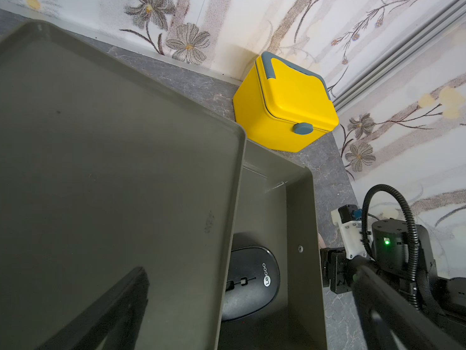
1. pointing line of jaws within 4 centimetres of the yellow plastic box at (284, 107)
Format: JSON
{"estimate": false}
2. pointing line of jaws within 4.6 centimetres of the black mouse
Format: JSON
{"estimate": false}
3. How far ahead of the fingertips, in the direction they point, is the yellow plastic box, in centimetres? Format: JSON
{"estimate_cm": 35.9}
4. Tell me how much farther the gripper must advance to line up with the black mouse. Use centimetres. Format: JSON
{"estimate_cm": 7.7}
